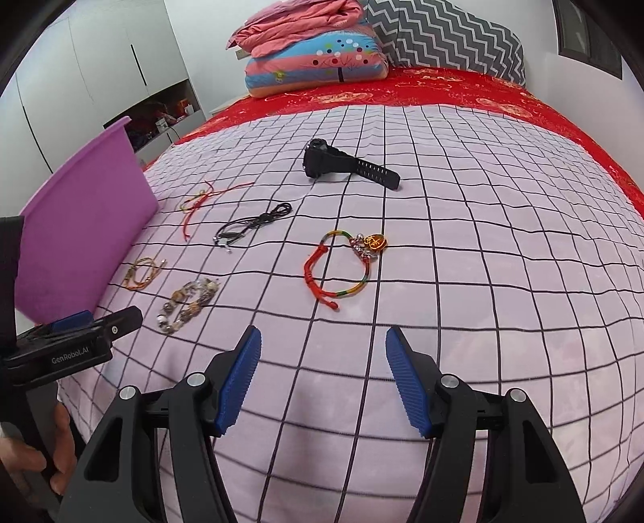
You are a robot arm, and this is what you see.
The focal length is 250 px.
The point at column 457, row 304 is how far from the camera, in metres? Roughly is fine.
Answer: 0.17 m
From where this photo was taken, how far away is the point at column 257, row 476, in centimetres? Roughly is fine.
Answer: 12 cm
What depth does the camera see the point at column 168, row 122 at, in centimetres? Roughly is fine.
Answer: 161 cm
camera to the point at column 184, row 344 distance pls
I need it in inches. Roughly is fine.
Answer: 7 in
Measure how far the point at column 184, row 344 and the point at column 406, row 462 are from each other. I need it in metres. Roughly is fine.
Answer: 0.20 m
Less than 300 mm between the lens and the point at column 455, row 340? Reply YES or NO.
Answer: YES
